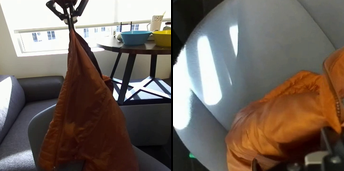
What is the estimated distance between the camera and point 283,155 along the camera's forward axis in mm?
182

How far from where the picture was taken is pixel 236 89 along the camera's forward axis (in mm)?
1004

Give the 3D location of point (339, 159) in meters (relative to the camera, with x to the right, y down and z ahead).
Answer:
(0.034, 0.031, 0.123)

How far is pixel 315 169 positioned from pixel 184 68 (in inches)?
37.33

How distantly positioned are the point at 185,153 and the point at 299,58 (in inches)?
30.85

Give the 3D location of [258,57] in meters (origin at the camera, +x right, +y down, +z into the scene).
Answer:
(0.000, -0.088, 0.989)

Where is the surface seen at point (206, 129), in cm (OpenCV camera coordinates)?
(-17.0, 14.4, 99.9)

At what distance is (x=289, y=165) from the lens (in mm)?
117

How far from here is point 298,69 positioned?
97.3cm

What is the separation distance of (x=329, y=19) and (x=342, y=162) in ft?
2.902

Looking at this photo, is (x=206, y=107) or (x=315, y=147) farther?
(x=206, y=107)

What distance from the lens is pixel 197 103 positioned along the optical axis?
1.025 metres

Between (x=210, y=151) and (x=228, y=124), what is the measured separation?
0.348ft

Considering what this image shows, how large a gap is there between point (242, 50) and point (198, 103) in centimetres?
23.0

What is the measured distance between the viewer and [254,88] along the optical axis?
99.2 centimetres

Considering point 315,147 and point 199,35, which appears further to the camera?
point 199,35

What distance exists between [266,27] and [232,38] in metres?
0.115

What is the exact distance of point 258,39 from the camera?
0.990 m

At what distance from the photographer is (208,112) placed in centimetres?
102.3

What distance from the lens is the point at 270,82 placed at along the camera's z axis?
3.224ft
